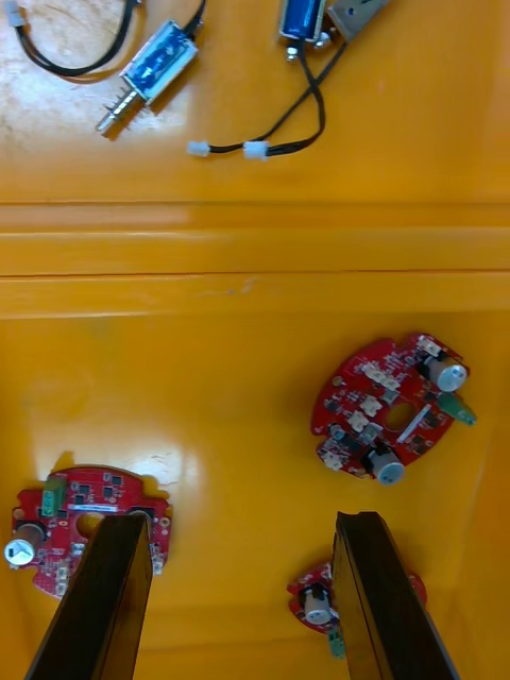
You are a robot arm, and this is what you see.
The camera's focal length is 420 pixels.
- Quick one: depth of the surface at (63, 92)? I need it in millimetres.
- 176 millimetres
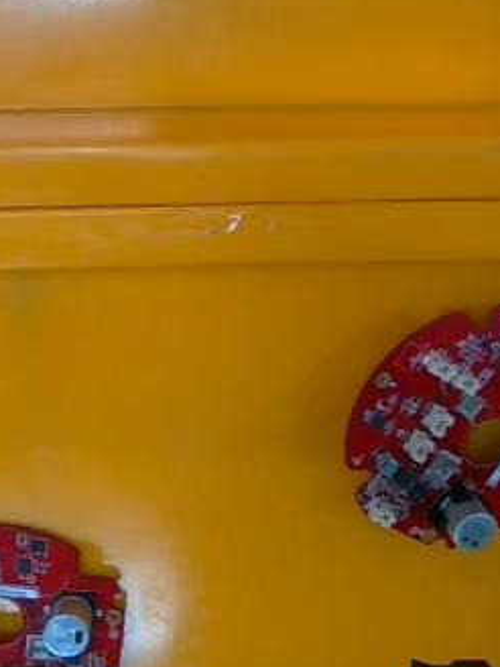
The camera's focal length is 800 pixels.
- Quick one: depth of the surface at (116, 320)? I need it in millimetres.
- 266 millimetres
